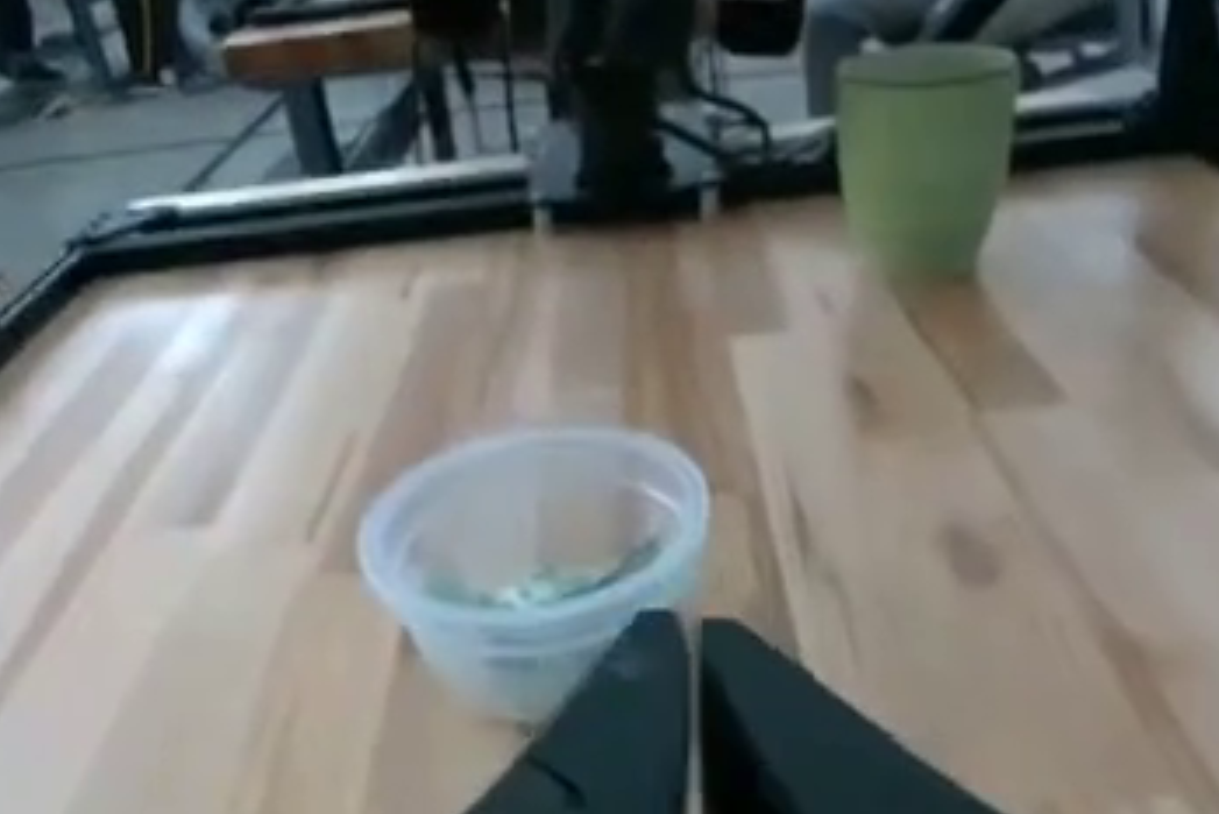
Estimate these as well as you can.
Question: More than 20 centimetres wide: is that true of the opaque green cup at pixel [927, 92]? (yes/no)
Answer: No.

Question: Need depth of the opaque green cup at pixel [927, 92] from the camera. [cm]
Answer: 54.0 centimetres.

